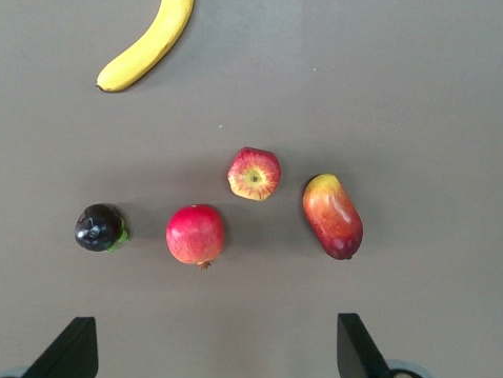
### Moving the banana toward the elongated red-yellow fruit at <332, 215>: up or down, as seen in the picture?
down

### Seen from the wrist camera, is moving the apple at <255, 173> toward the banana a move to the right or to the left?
left

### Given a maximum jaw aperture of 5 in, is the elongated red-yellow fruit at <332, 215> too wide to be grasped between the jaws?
No.

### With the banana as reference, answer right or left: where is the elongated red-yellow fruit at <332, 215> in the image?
right

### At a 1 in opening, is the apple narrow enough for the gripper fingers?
No.

